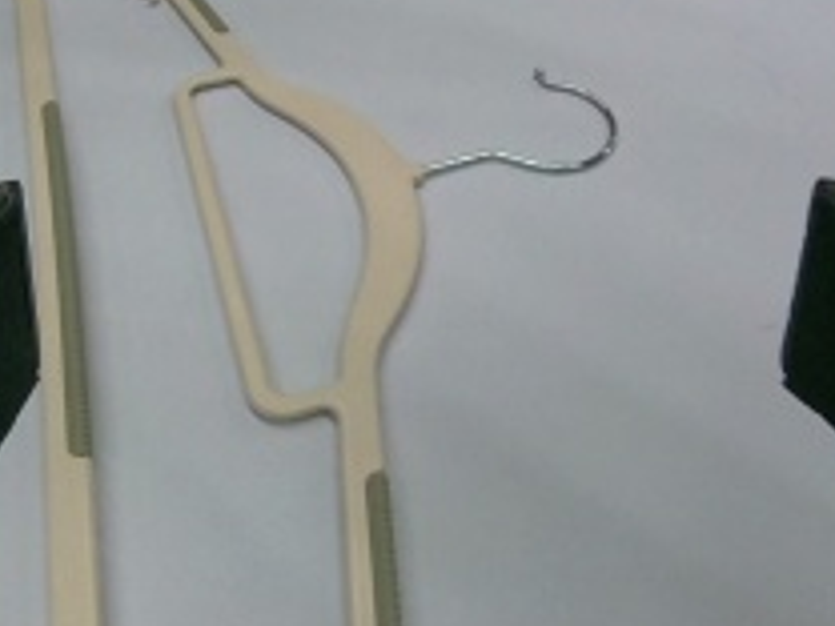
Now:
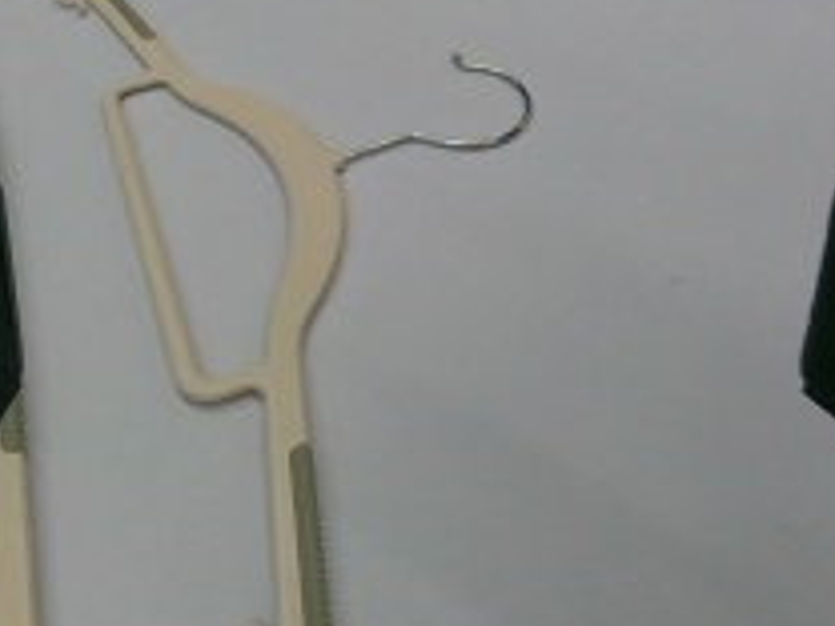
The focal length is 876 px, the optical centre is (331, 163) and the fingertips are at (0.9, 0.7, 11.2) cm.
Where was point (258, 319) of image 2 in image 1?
[333, 335]
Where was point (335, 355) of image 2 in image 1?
[410, 379]
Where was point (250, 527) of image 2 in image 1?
[323, 555]
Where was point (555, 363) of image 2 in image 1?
[639, 404]
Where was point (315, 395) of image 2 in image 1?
[390, 420]
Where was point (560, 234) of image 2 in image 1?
[644, 268]
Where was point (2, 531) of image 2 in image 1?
[67, 539]
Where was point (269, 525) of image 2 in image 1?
[342, 554]
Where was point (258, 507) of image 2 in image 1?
[331, 534]
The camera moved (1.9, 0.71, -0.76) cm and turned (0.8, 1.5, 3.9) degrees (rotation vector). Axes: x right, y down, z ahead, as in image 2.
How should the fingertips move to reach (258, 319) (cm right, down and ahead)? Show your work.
Match in image 1: (333, 335)
Lens distortion: small
Without the rotation = (333, 335) rotated by (-0.8, -1.5, -3.9) degrees = (322, 348)
Disparity in x = 322 − 258 = 64 px
Pixels from centre = 322 − 331 = -9 px
Depth = (focal length × move right − pixels from centre × move ahead) / disparity = (876 × 1.9 − (-9) × (-0.76)) / 64 = (1664.4 − 6.84) / 64 = 1657.56 / 64 = 25.9 cm
Right of the camera = (x − centre x) × depth / focal length = (258 − 331) × 25.9 / 876 = -2.2 cm
Down from the camera = (y − centre y) × depth / focal length = (319 − 163) × 25.9 / 876 = 4.6 cm
From the fingertips = (right, down, depth) − fingertips = (-2.2, 4.6, 25.9) − (0.9, 0.7, 11.2) = (-3.1, 3.9, 14.7) cm
Between the fingers? no
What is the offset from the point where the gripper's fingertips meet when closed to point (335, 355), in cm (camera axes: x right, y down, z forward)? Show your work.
Match in image 1: (410, 379)
Lens distortion: small
Without the rotation = (410, 379) rotated by (-0.8, -1.5, -3.9) degrees = (402, 386)
Disparity in x = 402 − 335 = 67 px
Pixels from centre = 402 − 331 = 71 px
Depth = (focal length × move right − pixels from centre × move ahead) / disparity = (876 × 1.9 − 71 × (-0.76)) / 67 = (1664.4 − (-53.96)) / 67 = 1718.36 / 67 = 25.6 cm
Right of the camera = (x − centre x) × depth / focal length = (335 − 331) × 25.6 / 876 = 0.1 cm
Down from the camera = (y − centre y) × depth / focal length = (355 − 163) × 25.6 / 876 = 5.6 cm
From the fingertips = (right, down, depth) − fingertips = (0.1, 5.6, 25.6) − (0.9, 0.7, 11.2) = (-0.8, 4.9, 14.4) cm
Between the fingers? no
